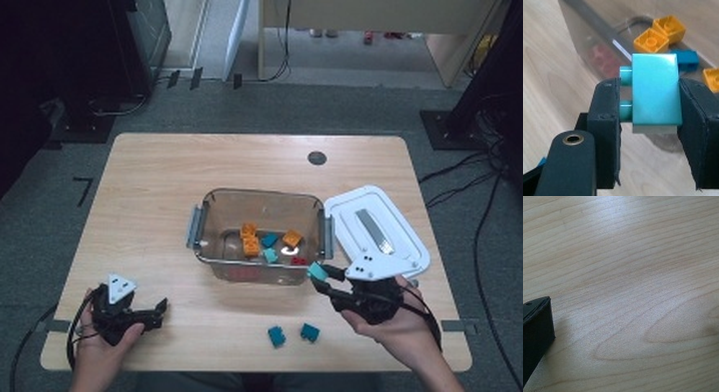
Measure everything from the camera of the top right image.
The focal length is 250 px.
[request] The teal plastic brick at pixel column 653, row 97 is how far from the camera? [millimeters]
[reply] around 103 mm
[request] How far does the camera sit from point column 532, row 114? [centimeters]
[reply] around 28.6 cm
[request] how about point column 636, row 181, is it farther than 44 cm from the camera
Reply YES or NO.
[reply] NO
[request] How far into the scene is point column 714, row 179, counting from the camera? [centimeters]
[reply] around 7.9 cm
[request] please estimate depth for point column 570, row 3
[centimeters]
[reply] around 19.0 cm
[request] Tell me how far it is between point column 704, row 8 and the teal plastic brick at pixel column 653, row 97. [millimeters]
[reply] around 226 mm
